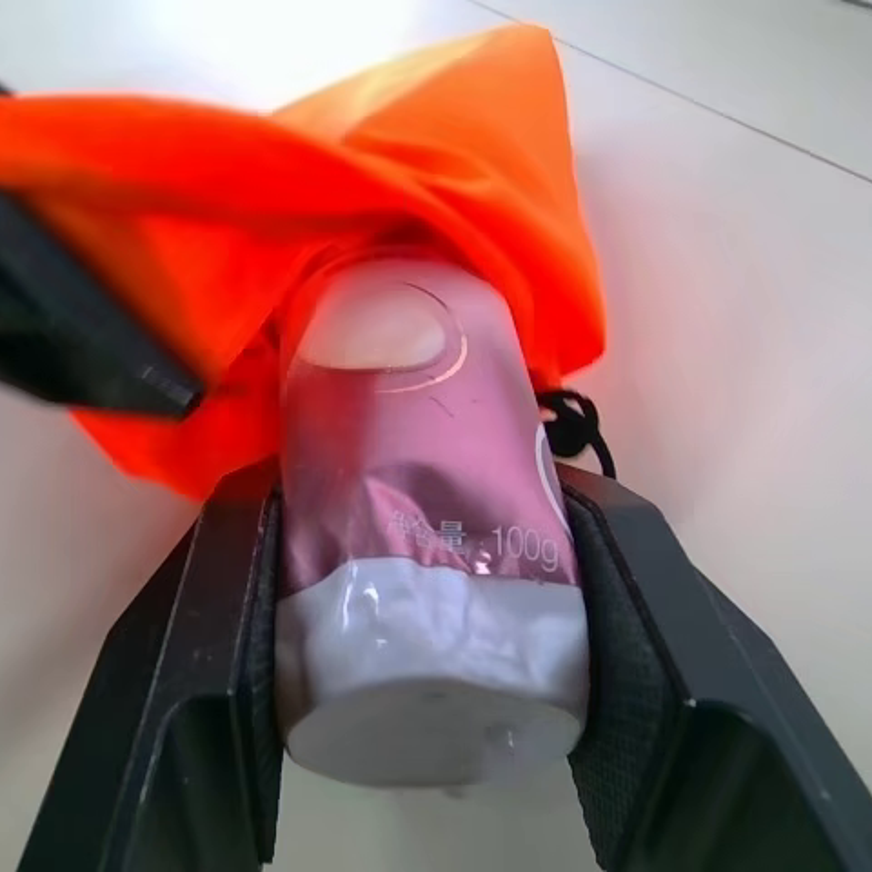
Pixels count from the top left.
Would a ruler show the white tube at pixel 418,547 as wider than 4 centimetres? No.
I need the length of the white tube at pixel 418,547. I need it in cm. Just the number. 6.1
